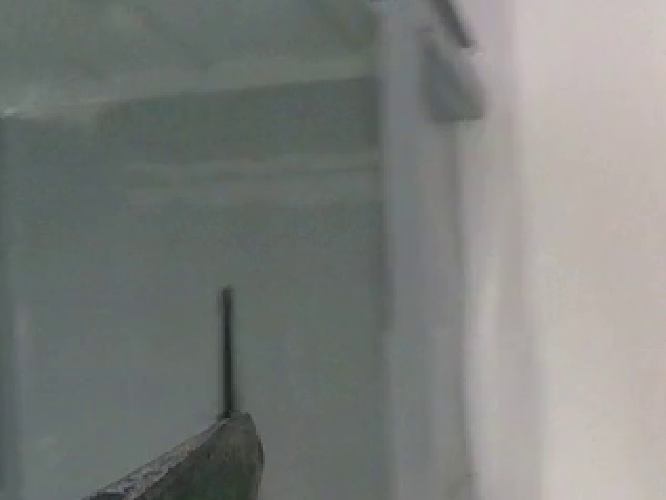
- What's the depth to the surface at (x=284, y=408)?
a: 50 cm
b: 27 cm
- a
- Out of the surface at (x=185, y=353) and the surface at (x=263, y=13), which is closer in?
a: the surface at (x=263, y=13)
b: the surface at (x=185, y=353)
- a
- How distant is the surface at (x=578, y=370) from the surface at (x=591, y=49)?
a: 25 cm
b: 17 cm
- b
- Checking: how far is the surface at (x=339, y=204) from my camera right now?
a: 238 cm
b: 520 cm
c: 50 cm
d: 109 cm
- c
- Distance of the surface at (x=339, y=204) relative to the surface at (x=284, y=408)?
a: 19 cm
b: 11 cm
c: 7 cm
d: 32 cm
- b
- Give me the depth of the surface at (x=578, y=370).
a: 25 cm
b: 45 cm
c: 14 cm
d: 8 cm
- b
- How far into the scene is the surface at (x=261, y=383), counting from the camera?
a: 50 cm
b: 74 cm
- a
- What's the range from the camera to the surface at (x=591, y=49)?
a: 90 cm
b: 47 cm
c: 326 cm
d: 171 cm
- b
